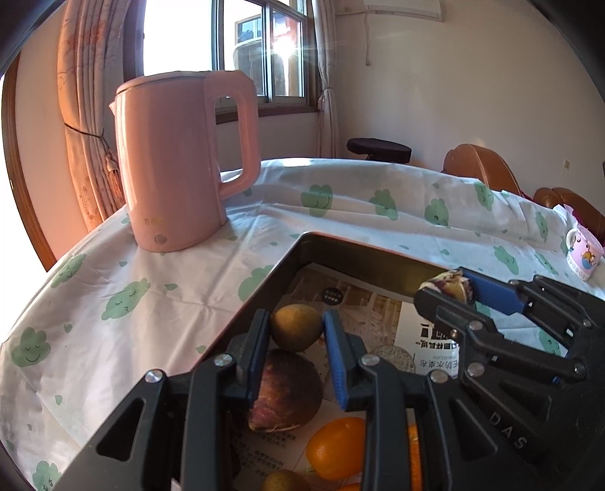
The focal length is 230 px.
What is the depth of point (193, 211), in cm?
25.2
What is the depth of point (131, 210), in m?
0.230
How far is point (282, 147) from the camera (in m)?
1.628
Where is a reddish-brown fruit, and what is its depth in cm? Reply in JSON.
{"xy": [287, 393], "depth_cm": 9.2}
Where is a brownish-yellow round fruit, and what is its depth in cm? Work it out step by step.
Location: (297, 327)
Opposite edges: (297, 303), (297, 352)
Apparent size = 352 - 303 = 49 px
Real size ≈ 2.4 cm
Distance from the camera = focal length × real size / apparent size = 230 × 2.4 / 49 = 11.3 cm
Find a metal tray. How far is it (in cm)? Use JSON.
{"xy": [340, 247], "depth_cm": 19.1}
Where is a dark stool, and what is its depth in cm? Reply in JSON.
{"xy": [378, 149], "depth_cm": 167.7}
